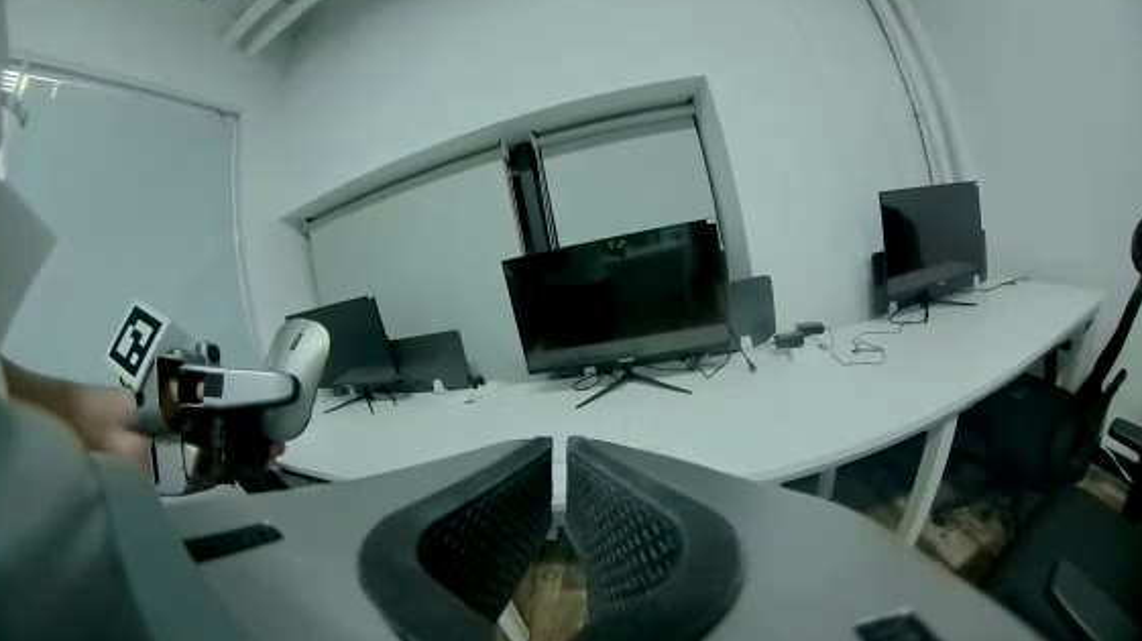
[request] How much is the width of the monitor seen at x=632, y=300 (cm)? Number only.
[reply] 36.7
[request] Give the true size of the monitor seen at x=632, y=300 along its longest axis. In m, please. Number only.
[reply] 0.597
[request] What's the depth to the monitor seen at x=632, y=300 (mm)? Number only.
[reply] 842
